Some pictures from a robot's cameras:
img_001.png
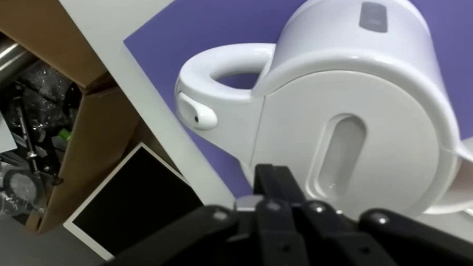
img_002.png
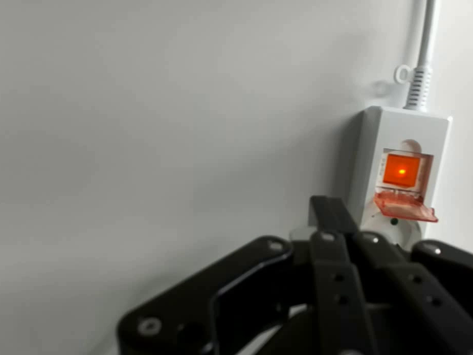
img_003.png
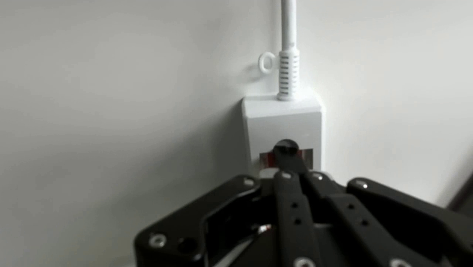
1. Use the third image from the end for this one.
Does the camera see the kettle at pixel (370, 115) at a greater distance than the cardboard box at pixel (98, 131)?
nope
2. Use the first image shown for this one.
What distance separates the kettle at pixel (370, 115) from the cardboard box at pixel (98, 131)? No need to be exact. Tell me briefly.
Estimated: 34 inches.
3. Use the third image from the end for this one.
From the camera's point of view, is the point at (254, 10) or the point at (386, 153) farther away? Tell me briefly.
The point at (254, 10) is further.
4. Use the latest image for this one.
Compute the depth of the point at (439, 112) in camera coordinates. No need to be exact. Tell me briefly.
Approximately 8 inches.
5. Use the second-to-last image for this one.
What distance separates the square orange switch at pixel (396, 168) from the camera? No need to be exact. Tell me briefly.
That's 10 inches.
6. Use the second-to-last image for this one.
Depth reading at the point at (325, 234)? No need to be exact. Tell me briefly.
That's 5 inches.
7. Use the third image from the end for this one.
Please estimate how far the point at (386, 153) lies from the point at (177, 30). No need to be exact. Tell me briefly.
My estimate is 11 inches.
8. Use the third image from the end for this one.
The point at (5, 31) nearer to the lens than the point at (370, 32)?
nope
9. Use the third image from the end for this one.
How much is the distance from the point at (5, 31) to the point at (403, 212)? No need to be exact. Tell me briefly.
Close to 33 inches.
